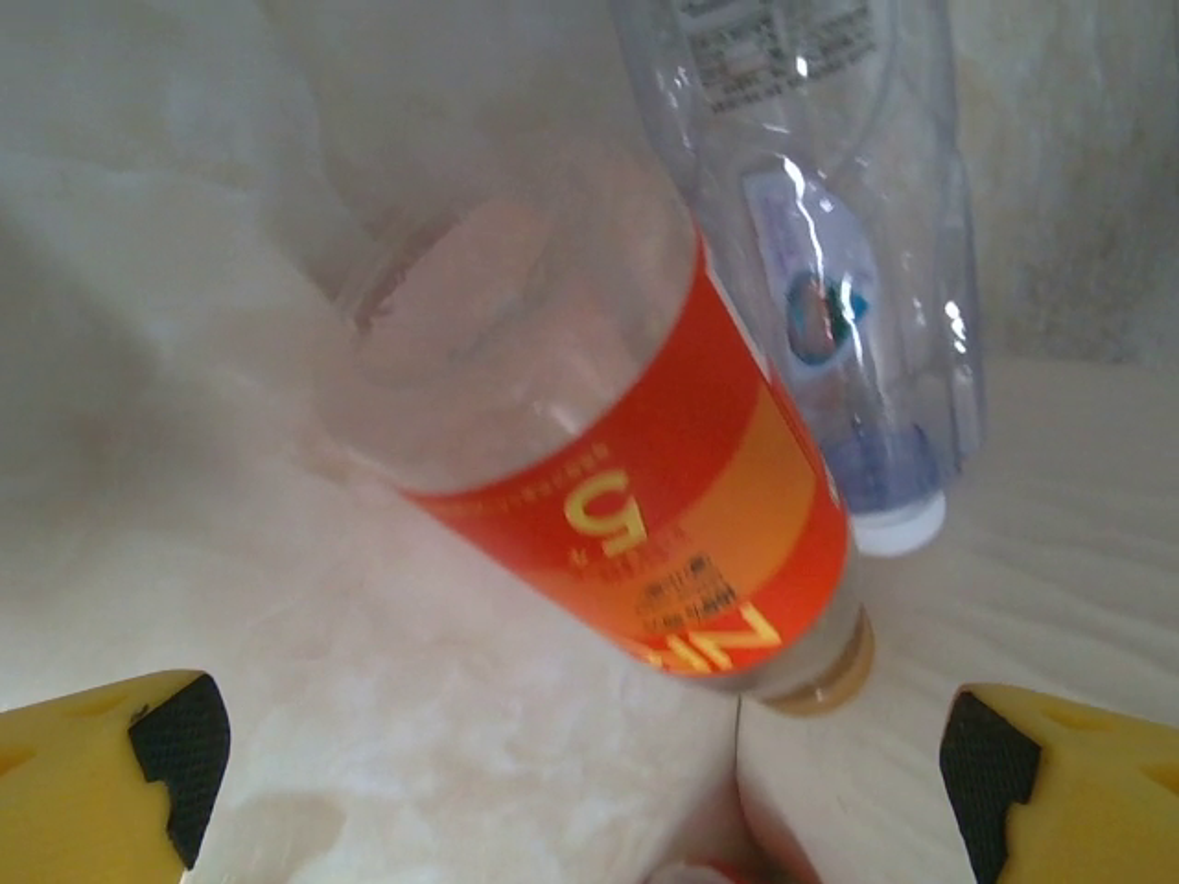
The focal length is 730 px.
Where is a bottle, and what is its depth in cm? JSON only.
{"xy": [535, 395], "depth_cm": 8.3}
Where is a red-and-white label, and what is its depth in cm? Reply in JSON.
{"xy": [686, 525], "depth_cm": 10.0}
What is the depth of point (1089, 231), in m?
0.314
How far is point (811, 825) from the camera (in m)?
0.214
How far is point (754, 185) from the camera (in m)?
0.131
